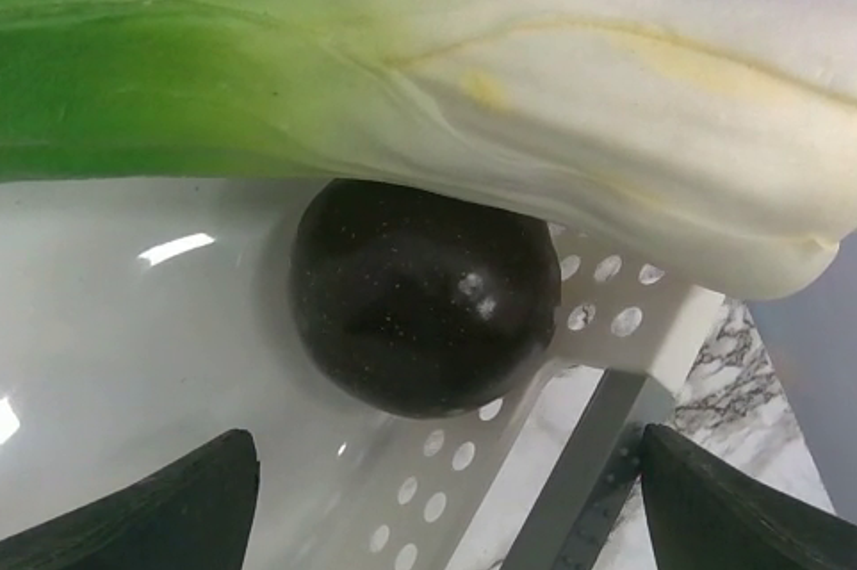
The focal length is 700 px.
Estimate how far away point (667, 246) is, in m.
0.119
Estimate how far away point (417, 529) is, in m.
0.167
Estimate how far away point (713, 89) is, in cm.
10.5
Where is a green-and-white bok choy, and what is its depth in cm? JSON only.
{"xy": [433, 63], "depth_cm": 10.5}
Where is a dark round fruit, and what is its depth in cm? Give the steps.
Pixel: (423, 296)
Endpoints: (291, 274), (551, 336)
Size in pixels = sqrt((551 - 291)^2 + (336 - 274)^2) = 267 px
Real size: about 5.9 cm
Distance from the camera = focal length * real size / size in pixels = 700 * 5.9 / 267 = 15.5 cm
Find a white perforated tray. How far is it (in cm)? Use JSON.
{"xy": [307, 512], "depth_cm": 19.9}
